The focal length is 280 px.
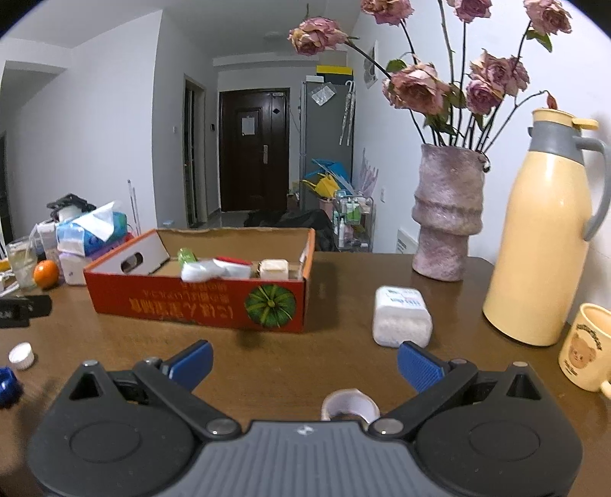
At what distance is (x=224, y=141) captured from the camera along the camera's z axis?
412.2cm

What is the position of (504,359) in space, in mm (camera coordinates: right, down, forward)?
(236, 100, 268)

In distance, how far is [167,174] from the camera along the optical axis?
2635mm

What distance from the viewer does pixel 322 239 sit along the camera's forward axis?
150.6 centimetres

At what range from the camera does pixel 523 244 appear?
276 millimetres

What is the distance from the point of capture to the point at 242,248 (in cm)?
52.0

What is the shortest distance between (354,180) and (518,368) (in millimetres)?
2752

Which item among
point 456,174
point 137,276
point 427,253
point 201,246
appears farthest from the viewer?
point 201,246

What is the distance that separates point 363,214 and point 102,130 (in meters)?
2.666

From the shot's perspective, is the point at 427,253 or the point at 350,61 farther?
the point at 350,61

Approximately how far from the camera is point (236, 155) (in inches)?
166.61

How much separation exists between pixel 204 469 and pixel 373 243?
200.4 centimetres

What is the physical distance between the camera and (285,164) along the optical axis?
4.343 metres

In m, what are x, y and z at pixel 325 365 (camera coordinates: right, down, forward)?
(0.019, 0.091, 0.278)

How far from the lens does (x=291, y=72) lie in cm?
367.1

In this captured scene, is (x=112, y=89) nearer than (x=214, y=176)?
Yes

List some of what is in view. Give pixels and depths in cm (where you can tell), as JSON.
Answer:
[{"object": "open red cardboard box", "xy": [198, 302], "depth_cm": 31.6}, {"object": "yellow thermos", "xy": [542, 244], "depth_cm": 25.1}, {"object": "white plastic jar", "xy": [401, 317], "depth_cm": 29.7}, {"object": "blue cap", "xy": [5, 384]}, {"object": "cream block", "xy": [272, 269], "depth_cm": 42.2}, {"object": "bear mug", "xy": [586, 348]}]

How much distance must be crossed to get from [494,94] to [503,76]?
0.118 feet
